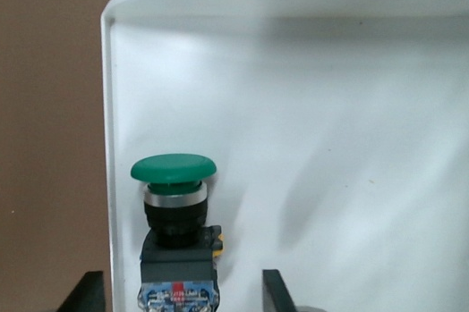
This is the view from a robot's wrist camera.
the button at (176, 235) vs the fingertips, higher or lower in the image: higher
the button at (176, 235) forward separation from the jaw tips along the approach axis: 4.7 centimetres
